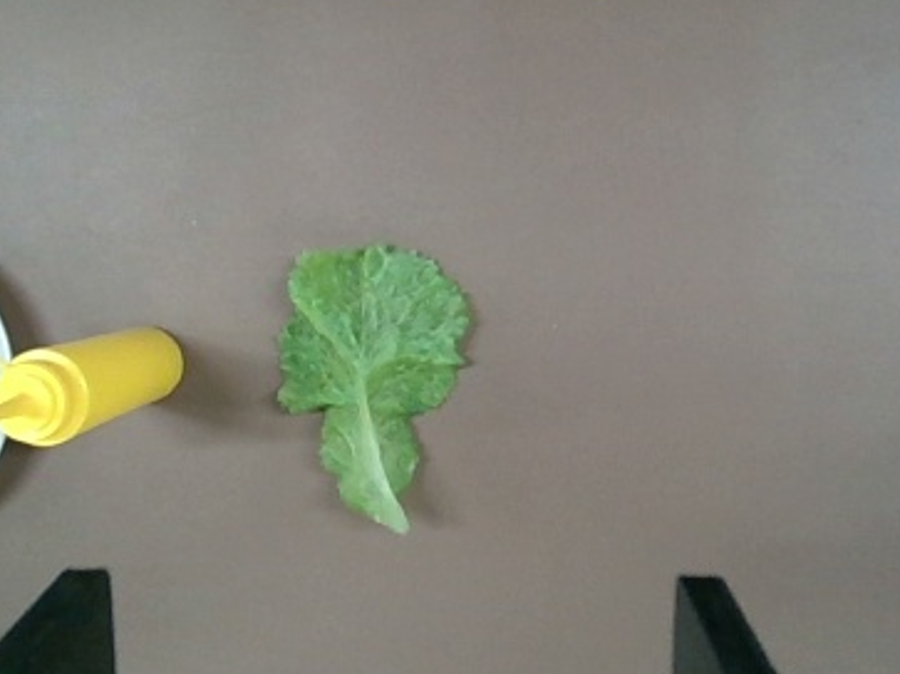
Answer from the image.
Question: From the camera's viewpoint, should the lettuce leaf located at column 375, row 370 be moved right or left to close the sideways gap to the yellow squeeze bottle located at column 88, row 385?
A: right B: left
Answer: B: left

Question: To widen the gap between the yellow squeeze bottle located at column 88, row 385 and the lettuce leaf located at column 375, row 370 by moving only the yellow squeeze bottle located at column 88, row 385, should it be shoved right or left in the image?
A: left B: right
Answer: A: left

